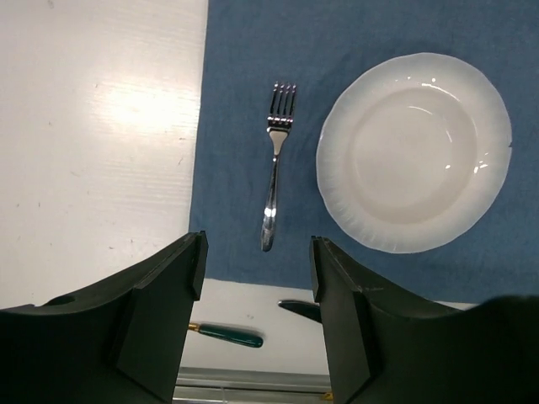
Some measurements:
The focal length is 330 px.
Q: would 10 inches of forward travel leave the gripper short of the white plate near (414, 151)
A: nope
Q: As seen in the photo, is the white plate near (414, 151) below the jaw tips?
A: nope
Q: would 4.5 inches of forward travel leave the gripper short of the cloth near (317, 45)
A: yep
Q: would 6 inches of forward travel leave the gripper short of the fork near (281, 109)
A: yep
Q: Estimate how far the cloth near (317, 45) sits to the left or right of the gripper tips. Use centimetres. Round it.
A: right by 5
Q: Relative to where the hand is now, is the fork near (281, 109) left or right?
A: right
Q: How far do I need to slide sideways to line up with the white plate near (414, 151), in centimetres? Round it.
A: right by 17
